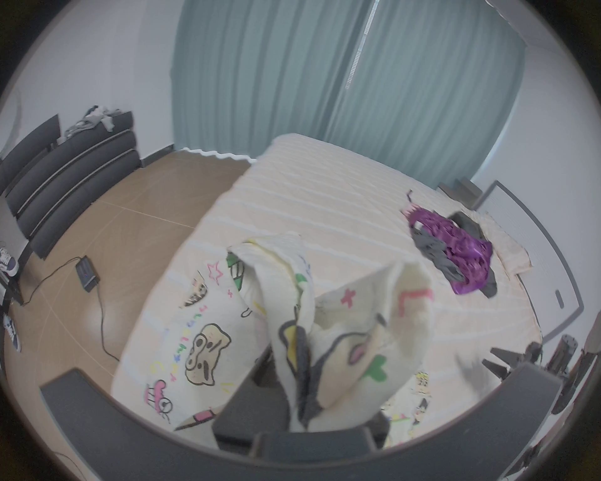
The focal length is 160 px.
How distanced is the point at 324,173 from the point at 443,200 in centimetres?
110.2

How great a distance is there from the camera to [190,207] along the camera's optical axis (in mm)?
906

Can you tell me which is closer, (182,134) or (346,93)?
(346,93)

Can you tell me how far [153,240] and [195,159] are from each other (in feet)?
3.755

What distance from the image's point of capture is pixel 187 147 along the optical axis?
1.445 meters

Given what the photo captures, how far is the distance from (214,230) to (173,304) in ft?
0.523

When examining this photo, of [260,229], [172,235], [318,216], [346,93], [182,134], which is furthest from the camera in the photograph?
[182,134]

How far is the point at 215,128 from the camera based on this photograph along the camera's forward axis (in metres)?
1.301

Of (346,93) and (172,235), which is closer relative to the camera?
(172,235)

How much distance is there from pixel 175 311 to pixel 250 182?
38.5cm

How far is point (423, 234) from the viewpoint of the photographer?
42.0cm

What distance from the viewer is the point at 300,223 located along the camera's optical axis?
374 mm

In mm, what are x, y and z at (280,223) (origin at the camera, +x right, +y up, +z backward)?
(-44, 39, -358)

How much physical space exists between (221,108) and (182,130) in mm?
544

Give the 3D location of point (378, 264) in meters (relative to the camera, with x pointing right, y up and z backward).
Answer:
(0.175, -0.053, -0.342)

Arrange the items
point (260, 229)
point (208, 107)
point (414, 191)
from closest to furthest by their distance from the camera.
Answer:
point (260, 229), point (414, 191), point (208, 107)

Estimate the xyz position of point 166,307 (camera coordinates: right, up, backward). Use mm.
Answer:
(-194, -96, -184)

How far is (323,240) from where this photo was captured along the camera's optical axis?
35.1 centimetres

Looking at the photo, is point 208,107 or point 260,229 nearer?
point 260,229

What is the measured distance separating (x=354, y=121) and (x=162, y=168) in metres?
1.753

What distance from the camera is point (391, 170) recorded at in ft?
3.371

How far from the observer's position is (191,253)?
0.841 ft

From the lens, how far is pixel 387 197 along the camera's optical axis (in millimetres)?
622
